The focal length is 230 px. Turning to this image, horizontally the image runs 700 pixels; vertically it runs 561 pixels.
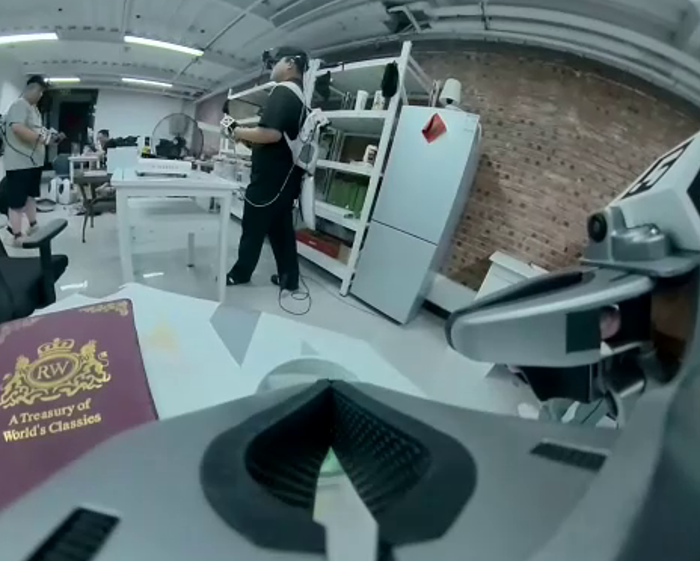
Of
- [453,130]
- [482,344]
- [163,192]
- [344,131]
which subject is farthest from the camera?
[344,131]

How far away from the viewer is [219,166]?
2900 millimetres

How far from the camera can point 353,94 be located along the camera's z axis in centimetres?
195.4

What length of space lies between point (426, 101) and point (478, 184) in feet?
2.945

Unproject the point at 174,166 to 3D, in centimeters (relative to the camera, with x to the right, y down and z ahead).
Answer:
(-83.1, -54.6, 81.8)

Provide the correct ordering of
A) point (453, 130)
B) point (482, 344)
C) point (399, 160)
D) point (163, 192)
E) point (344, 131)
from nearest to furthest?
point (482, 344) → point (163, 192) → point (453, 130) → point (399, 160) → point (344, 131)

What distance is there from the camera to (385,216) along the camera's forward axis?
1.589m

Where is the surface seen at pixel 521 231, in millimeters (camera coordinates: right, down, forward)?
(1337, -361, 1549)

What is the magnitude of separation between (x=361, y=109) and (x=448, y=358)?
198.0cm

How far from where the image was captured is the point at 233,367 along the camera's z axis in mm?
203

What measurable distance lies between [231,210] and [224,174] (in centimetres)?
61.5

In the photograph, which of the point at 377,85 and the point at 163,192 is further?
the point at 377,85

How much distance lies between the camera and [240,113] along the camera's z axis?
9.971ft

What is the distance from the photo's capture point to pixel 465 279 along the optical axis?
188.4 cm

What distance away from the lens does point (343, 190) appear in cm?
197.3

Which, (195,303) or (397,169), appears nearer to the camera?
(195,303)

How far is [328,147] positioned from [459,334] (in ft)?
9.093

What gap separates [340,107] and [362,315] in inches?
88.72

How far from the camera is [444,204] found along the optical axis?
1.338 m

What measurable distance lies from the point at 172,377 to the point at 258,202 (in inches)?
53.13

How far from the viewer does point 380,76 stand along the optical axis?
56.45 inches

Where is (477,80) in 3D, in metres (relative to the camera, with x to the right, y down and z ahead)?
(1.135, -1.658, 1.415)

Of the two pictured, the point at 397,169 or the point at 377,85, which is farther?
the point at 377,85
